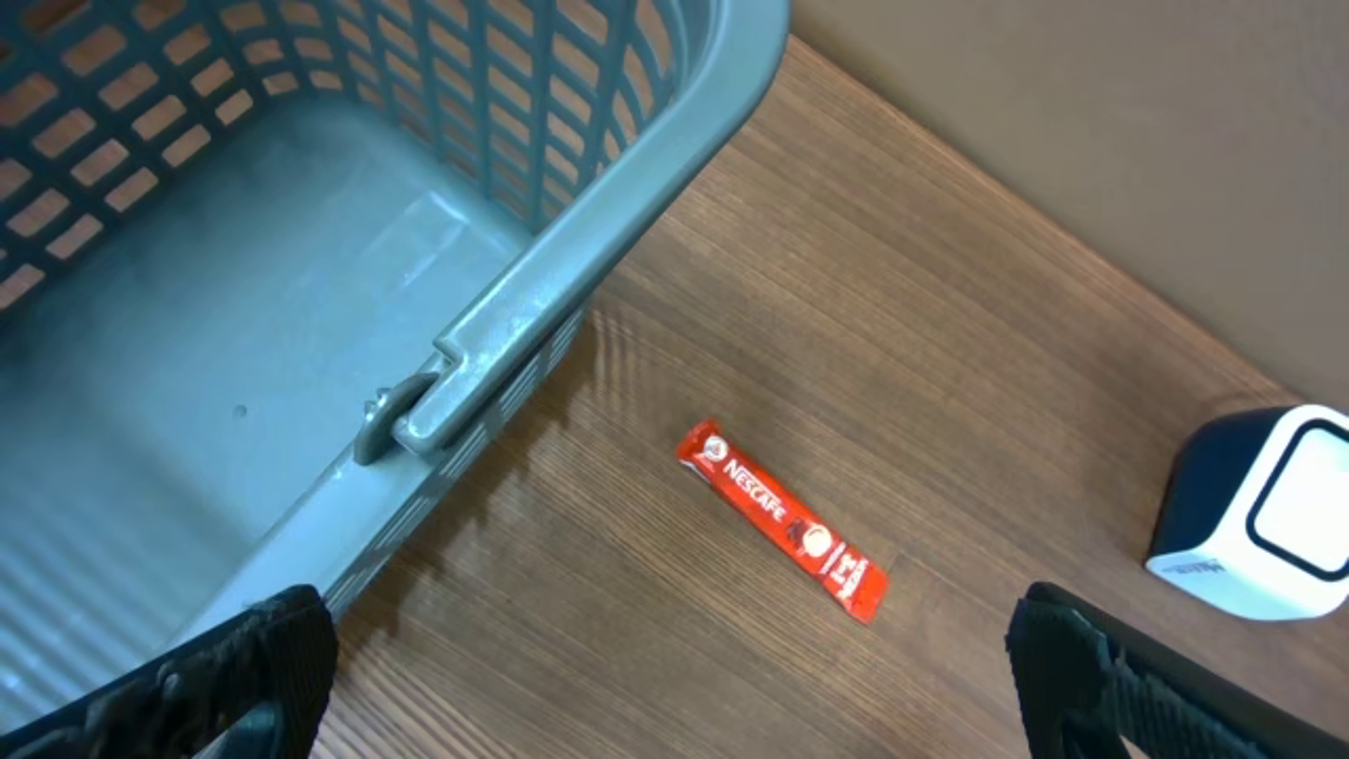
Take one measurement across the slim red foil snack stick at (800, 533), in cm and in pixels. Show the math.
Physical size ~ 15.5 cm
Edges: (690, 435), (878, 602)
Apparent size = sqrt((878 - 690)**2 + (602 - 435)**2) = 251 px
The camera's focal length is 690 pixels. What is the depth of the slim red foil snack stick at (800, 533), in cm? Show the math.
Depth = focal length * physical size / apparent size = 690 * 15.5 / 251 = 42.6 cm
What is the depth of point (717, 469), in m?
0.424
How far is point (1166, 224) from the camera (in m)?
0.466
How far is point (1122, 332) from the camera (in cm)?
50.3
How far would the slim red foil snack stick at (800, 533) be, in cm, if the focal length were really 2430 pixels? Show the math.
Depth = focal length * physical size / apparent size = 2430 * 15.5 / 251 = 150.1 cm
